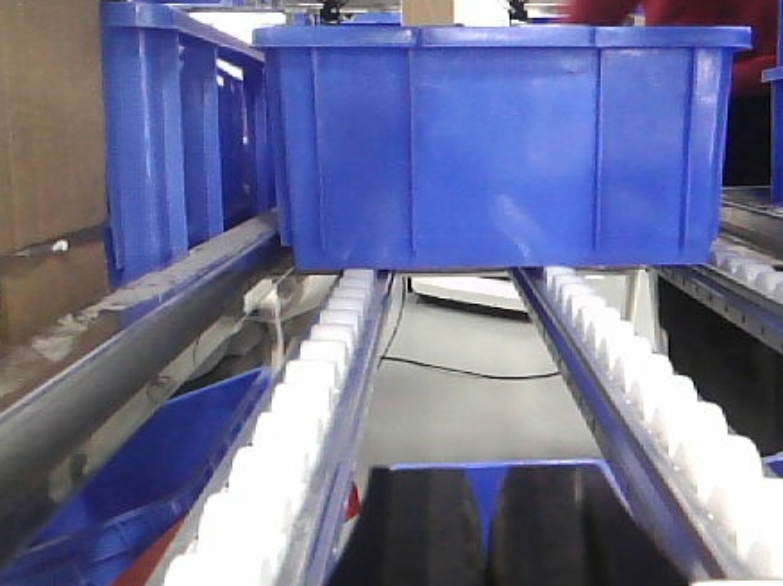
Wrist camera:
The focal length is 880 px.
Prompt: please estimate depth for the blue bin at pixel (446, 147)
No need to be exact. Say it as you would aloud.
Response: Twenty-five inches

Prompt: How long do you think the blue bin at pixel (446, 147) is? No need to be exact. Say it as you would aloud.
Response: Thirteen inches

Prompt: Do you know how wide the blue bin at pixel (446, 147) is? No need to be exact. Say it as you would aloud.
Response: Seven inches

